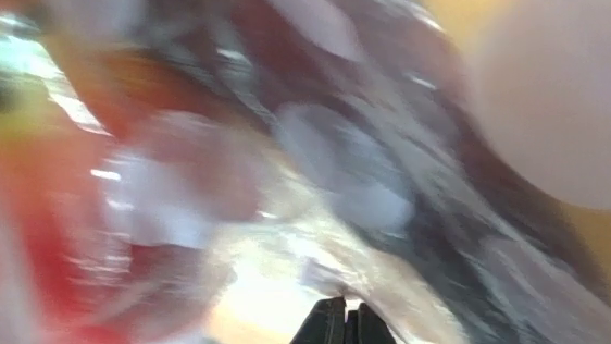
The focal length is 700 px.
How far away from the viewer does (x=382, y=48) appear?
126 millimetres

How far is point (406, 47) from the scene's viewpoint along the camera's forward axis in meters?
0.12

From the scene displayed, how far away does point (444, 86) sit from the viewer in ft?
0.41

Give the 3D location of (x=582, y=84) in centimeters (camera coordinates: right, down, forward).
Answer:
(4.4, -1.4, 11.1)

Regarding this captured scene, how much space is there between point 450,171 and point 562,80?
2.8 cm

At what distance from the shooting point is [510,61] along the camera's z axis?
0.12 meters

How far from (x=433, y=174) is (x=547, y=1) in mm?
39

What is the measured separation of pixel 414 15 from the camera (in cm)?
12.0

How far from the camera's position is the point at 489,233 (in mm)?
135

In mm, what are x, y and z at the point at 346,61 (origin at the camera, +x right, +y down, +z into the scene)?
(8, -20, 130)

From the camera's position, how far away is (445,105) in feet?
0.41

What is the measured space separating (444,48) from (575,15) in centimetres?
2.2

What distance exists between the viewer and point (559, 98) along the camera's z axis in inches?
4.48

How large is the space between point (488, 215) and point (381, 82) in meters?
0.03

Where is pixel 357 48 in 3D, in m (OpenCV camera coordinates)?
(0.009, -0.022, 0.128)

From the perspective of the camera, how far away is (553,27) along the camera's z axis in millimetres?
109
